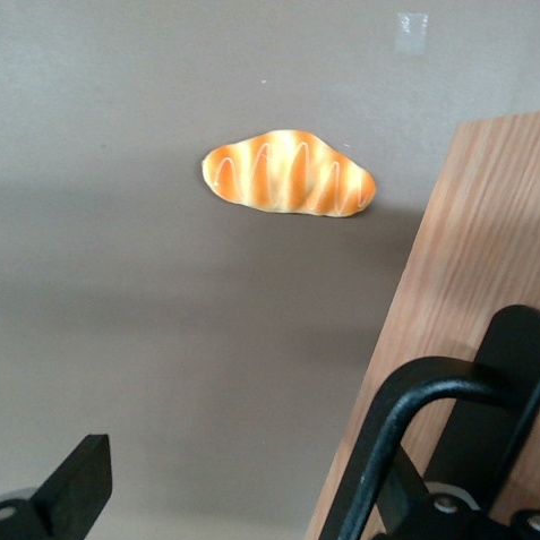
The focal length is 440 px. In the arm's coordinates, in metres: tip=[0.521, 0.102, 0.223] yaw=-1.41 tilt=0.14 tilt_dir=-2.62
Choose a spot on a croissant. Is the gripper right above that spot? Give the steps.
Croissant: pixel (280, 170)
Going straight down, the gripper lands at: (240, 263)
Offset right in the picture ≈ 0.031 m
Offset up in the picture ≈ 0.080 m
Picture right, in the arm's axes = (cos(yaw), sin(yaw)) = (cos(-1.41), sin(-1.41)) = (0.160, -0.987)
Picture up, in the arm's axes = (-sin(yaw), cos(yaw)) = (0.987, 0.160)
Move = offset right · picture right + offset up · picture up = 0.031 · (0.160, -0.987) + 0.080 · (0.987, 0.160) = (0.084, -0.018) m
Goal = tip + move = (0.521, 0.102) + (0.084, -0.018) = (0.605, 0.084) m
Distance to move = √(0.084² + (-0.018)²) = 0.086 m
Lined up (within 0.02 m)? 0.086 ≥ 0.02, so no
